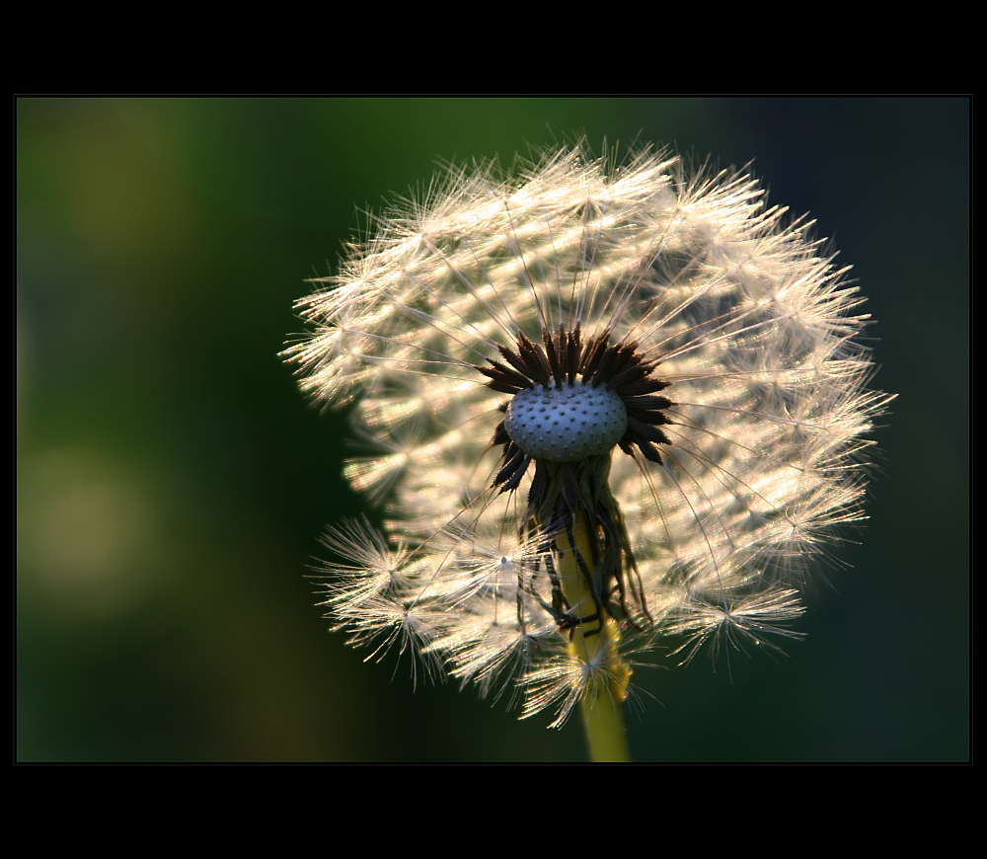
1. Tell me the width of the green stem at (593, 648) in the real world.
Around 0.004 metres
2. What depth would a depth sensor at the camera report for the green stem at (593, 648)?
Around 0.073 metres
